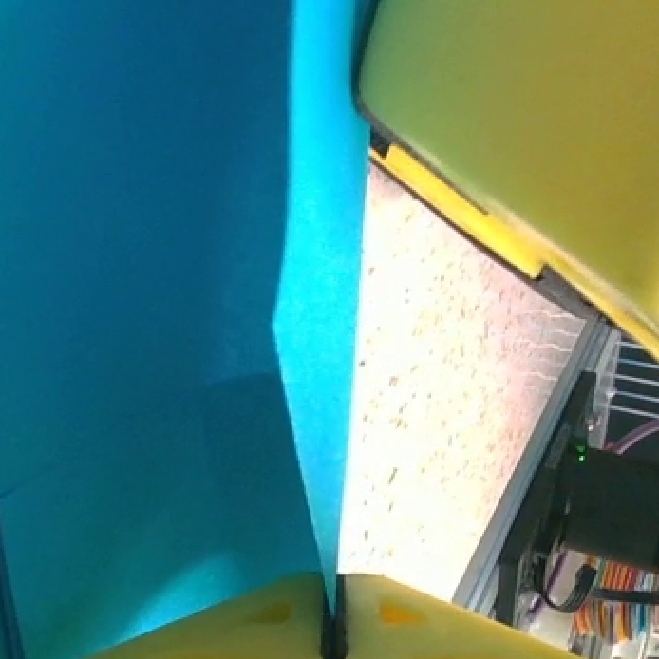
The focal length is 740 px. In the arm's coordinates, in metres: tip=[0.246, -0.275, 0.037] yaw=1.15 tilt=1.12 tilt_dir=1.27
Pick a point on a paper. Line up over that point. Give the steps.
Paper: at (116, 266)
Spot straight below the gripper: (212, 569)
Error right in the picture: about -0.007 m
Error up in the picture: about 0.044 m
Picture right, in the arm's axes = (cos(yaw), sin(yaw)) = (cos(1.15), sin(1.15)) = (0.408, 0.913)
Picture up, in the arm's axes = (-sin(yaw), cos(yaw)) = (-0.913, 0.408)
Move = error right * picture right + error up * picture up = -0.007 * (0.408, 0.913) + 0.044 * (-0.913, 0.408) = (-0.043, 0.012) m
Target = tip + move = (0.246, -0.275) + (-0.043, 0.012) = (0.203, -0.263) m
Length of the move = sqrt((-0.043)^2 + 0.012^2) = 0.045 m
Lined up to begin with (within 0.02 m)? 0.045 >= 0.02, so no
